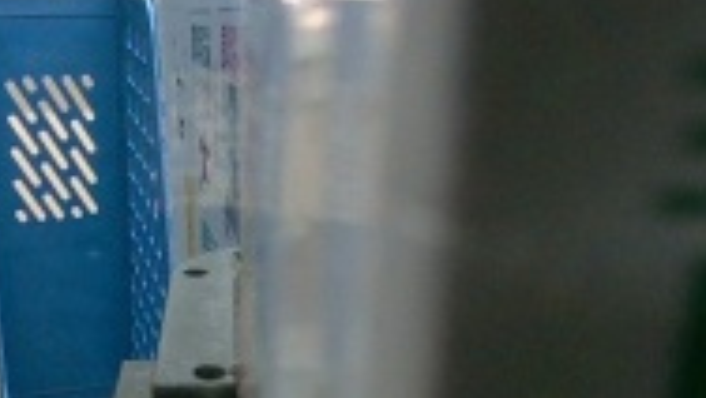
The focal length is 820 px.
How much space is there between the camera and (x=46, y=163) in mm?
454

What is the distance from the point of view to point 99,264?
48.4 cm

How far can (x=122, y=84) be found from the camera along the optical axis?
452 mm

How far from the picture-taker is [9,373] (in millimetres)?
476

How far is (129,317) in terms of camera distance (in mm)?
501

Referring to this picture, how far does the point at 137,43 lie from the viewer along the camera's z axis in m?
0.414

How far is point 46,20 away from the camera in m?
0.428
